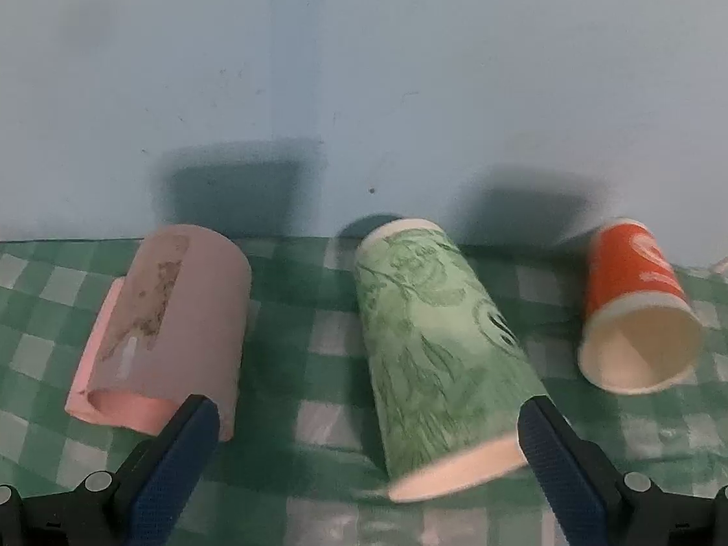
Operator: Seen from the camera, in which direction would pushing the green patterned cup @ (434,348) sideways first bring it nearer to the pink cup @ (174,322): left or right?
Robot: left
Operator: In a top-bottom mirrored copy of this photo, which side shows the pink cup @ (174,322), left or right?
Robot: left
